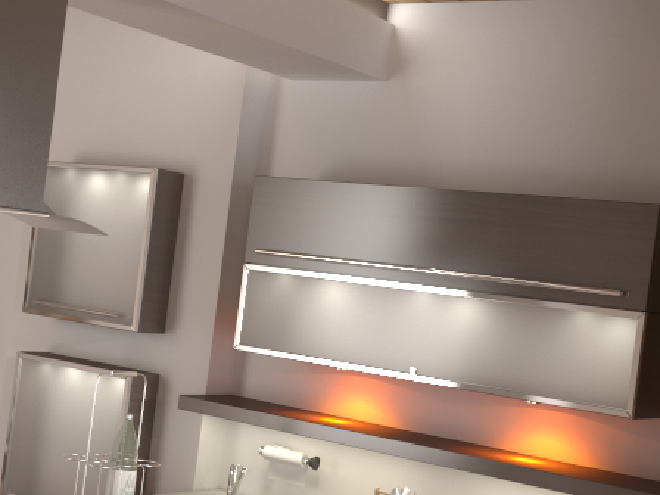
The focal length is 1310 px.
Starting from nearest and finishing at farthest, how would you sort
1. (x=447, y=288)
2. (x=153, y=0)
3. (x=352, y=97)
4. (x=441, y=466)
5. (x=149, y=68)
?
1. (x=153, y=0)
2. (x=447, y=288)
3. (x=441, y=466)
4. (x=352, y=97)
5. (x=149, y=68)

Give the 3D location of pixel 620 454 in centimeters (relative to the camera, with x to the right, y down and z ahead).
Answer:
(87, 62, 400)

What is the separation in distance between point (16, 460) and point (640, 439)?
2363mm

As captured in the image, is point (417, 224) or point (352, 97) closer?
point (417, 224)

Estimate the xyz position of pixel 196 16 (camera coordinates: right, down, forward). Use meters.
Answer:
(-0.38, -0.66, 3.76)

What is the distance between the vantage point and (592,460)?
13.3ft

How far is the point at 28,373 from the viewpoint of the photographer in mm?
4963

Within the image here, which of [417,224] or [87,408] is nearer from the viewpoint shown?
[417,224]

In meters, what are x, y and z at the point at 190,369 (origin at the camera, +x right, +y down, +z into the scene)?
(-0.51, 0.44, 4.73)

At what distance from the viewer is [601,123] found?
4.13 metres

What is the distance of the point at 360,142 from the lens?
4.60 metres

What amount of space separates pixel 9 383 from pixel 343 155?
1.73 m

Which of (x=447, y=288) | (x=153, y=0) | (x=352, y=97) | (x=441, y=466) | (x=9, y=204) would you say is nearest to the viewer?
(x=9, y=204)

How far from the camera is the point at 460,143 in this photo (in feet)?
14.4

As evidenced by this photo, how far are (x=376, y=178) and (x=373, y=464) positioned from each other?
98 cm

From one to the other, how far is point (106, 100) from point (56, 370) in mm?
1071

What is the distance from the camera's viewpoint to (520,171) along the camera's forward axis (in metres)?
4.26

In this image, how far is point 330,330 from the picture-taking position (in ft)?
13.9

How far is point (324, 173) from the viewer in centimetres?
467

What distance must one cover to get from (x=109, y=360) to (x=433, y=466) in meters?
1.37

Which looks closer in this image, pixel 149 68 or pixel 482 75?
pixel 482 75

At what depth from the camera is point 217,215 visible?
4727 millimetres

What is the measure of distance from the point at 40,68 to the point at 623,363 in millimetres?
1782
